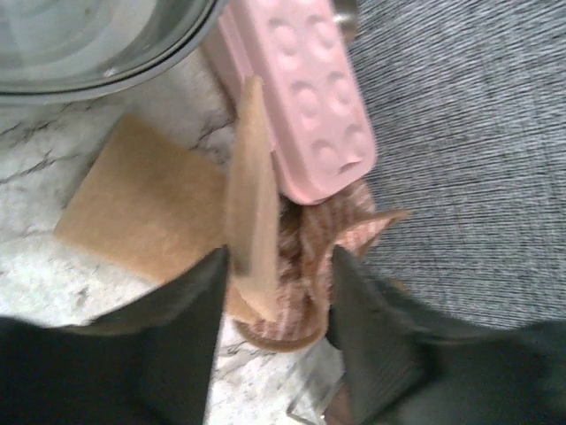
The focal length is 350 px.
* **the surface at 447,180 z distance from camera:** 36.3 cm.
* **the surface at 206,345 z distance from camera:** 10.5 cm.
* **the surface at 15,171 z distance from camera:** 19.5 cm.
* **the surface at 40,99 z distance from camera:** 13.8 cm.
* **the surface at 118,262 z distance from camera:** 20.9 cm.
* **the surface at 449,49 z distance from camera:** 31.7 cm.
